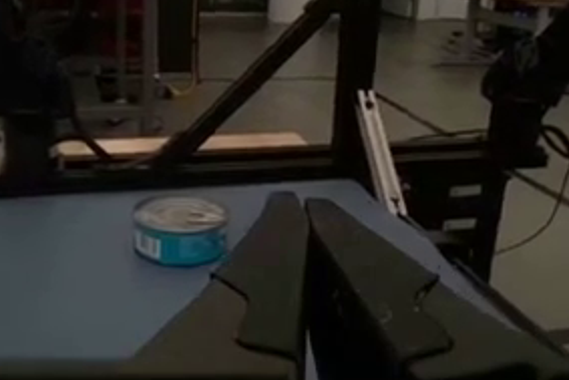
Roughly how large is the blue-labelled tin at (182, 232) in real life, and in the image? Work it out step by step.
Physical size ≈ 7.6 cm
Edges: (135, 232), (224, 232)
Size in the image = 224 - 135 = 89 px
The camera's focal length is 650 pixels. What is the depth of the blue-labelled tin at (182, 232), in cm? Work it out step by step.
Distance from the camera = focal length × physical size / size in the image = 650 × 7.6 / 89 = 55.5 cm
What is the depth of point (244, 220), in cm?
64.9
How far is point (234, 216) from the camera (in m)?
0.659
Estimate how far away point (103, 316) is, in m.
0.475
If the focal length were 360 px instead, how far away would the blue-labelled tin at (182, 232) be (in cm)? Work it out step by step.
Distance from the camera = focal length × physical size / size in the image = 360 × 7.6 / 89 = 30.7 cm
